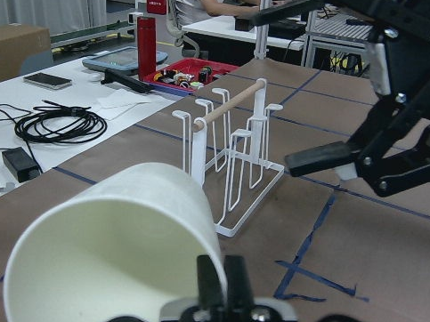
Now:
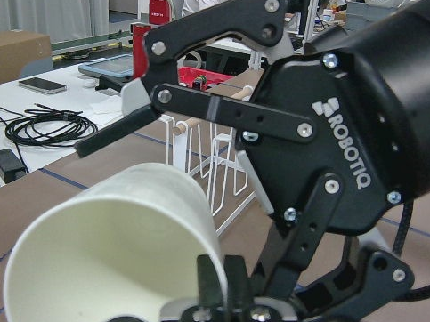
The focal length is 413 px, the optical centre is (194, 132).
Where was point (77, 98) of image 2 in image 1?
[84, 93]
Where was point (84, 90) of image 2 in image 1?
[89, 84]
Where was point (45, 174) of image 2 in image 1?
[60, 173]
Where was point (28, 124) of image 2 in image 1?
[37, 120]
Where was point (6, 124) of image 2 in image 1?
[15, 122]
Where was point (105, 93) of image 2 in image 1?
[111, 87]
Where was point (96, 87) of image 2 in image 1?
[102, 81]
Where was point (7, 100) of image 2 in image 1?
[14, 96]
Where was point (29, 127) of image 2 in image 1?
[39, 124]
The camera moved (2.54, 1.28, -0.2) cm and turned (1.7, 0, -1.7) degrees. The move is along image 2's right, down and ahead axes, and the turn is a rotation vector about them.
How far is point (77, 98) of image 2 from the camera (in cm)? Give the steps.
Match in image 1: (84, 93)
Lens distortion: small
With the camera's turn undone = (84, 93) rotated by (-1.7, 0, 1.7) degrees = (85, 102)
Shift in x = 85 − 77 = 8 px, too small to triangulate
Depth ≈ 134.4 cm
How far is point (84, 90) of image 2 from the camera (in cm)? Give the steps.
Match in image 1: (89, 84)
Lens distortion: small
With the camera's turn undone = (89, 84) rotated by (-1.7, 0, 1.7) degrees = (91, 93)
Shift in x = 91 − 84 = 7 px, too small to triangulate
Depth ≈ 141.9 cm
